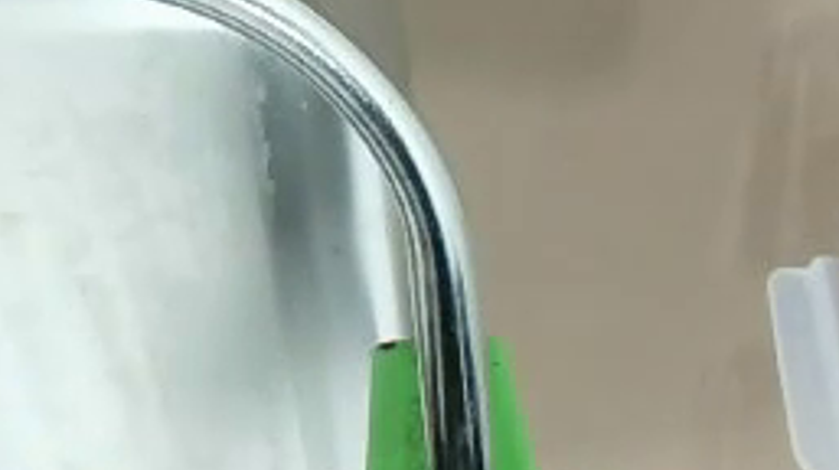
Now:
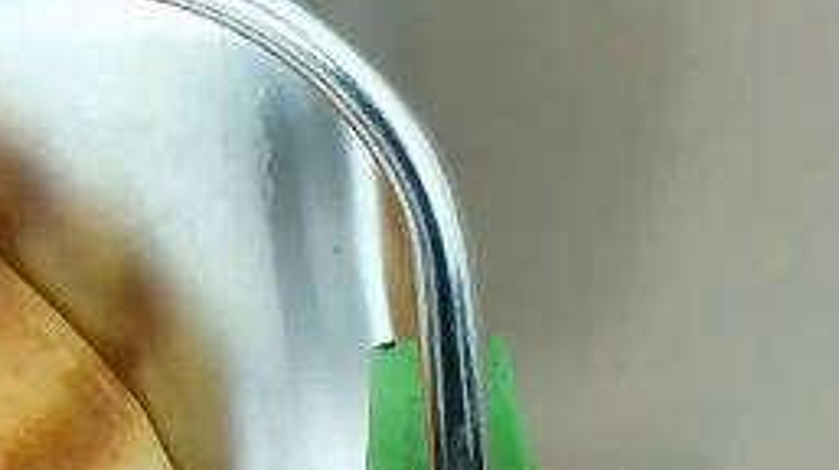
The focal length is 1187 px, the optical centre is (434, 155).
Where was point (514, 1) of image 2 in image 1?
out of view
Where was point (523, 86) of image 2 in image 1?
out of view
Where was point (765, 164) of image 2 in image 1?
out of view
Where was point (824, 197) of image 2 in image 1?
out of view
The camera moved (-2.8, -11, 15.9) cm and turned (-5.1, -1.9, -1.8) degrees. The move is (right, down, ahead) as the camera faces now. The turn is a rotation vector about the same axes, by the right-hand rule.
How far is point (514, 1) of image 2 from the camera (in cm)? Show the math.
Match in image 1: out of view, so can't triangulate
Estimated depth ≈ 16.3 cm
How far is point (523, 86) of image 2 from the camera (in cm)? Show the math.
Match in image 1: out of view, so can't triangulate
Estimated depth ≈ 16.9 cm
